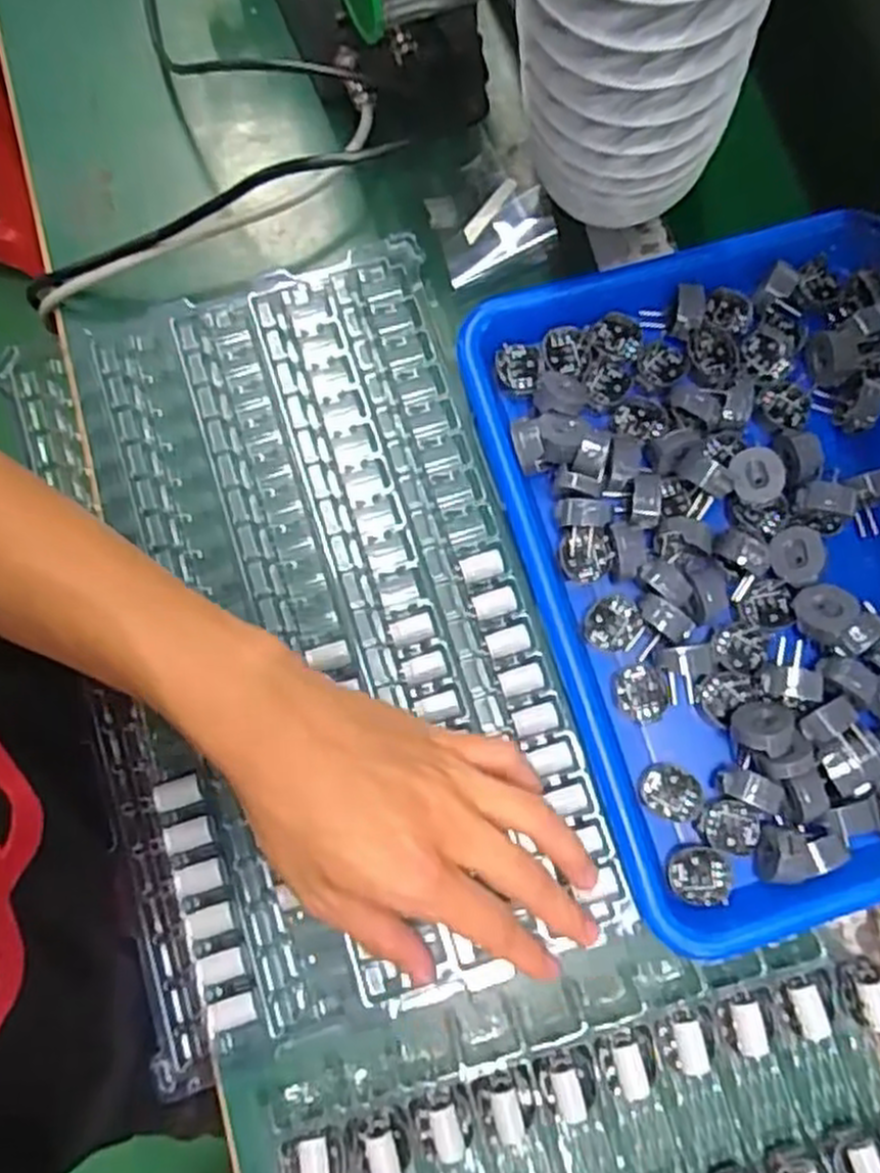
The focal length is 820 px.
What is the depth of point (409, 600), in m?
0.40
